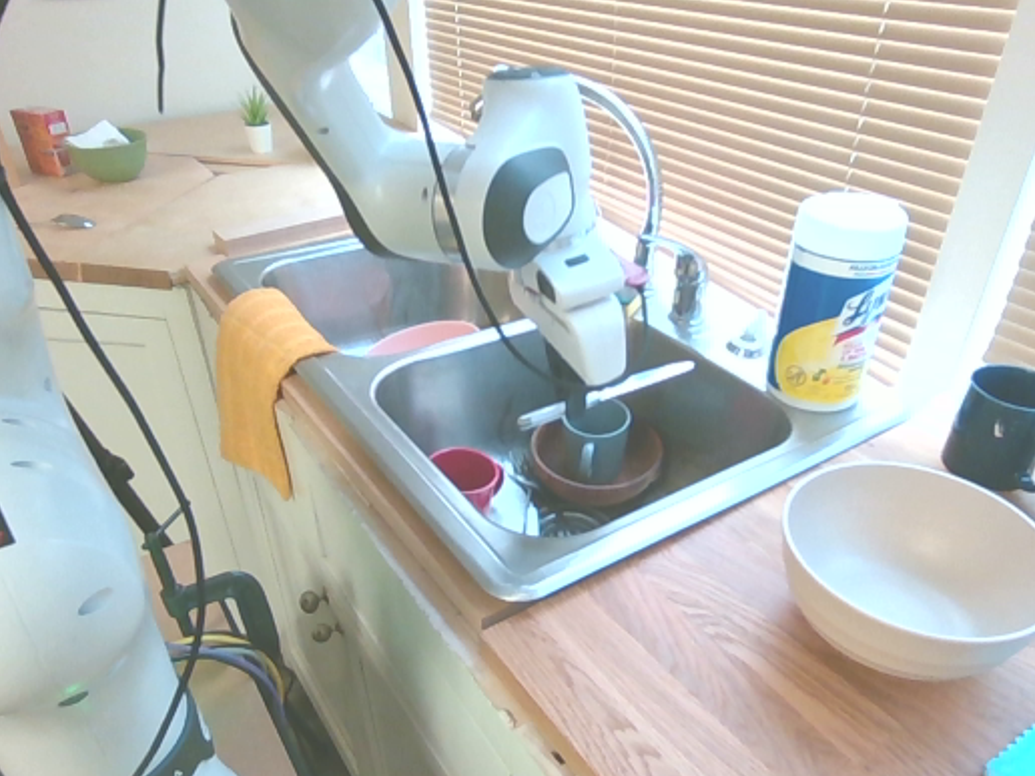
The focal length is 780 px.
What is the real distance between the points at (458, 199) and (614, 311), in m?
0.176
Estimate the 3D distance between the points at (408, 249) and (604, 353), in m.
0.192
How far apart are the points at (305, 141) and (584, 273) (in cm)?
24.5
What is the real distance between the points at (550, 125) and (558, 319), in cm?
18.0
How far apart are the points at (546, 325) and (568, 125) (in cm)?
19.9
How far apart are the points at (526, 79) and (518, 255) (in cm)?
13.6
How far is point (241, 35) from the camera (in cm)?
49.1
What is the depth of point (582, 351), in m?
0.688
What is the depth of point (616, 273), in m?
0.673
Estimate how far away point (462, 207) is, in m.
0.581
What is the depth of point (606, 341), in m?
0.690
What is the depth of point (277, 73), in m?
0.493
